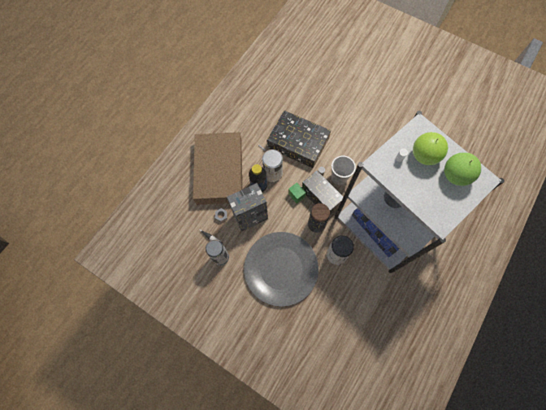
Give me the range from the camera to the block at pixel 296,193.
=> 1213 mm
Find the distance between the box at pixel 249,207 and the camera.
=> 1071 mm
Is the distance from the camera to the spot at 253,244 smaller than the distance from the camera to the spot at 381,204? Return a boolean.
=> False
